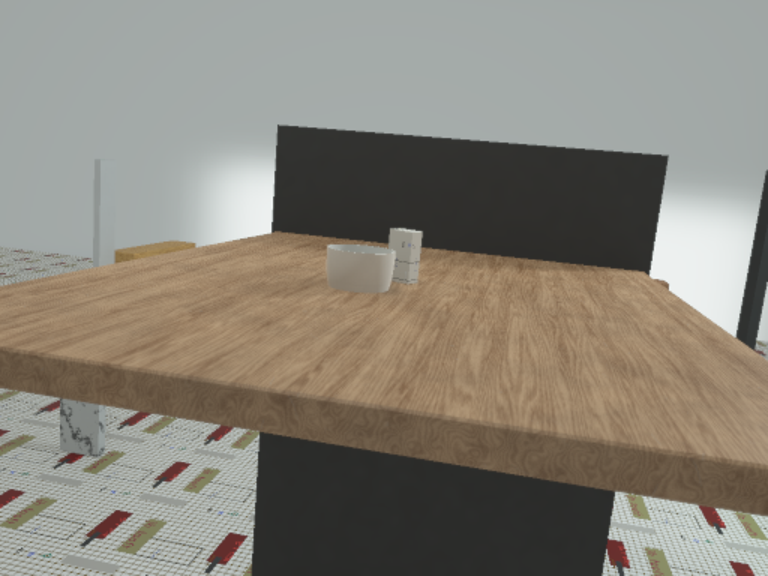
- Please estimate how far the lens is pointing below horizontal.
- 10°.
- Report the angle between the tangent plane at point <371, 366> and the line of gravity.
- 90°.
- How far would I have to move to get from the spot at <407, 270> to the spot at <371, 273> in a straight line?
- 9.9 cm.
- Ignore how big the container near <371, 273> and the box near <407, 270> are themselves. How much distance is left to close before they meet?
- 3.5 cm.
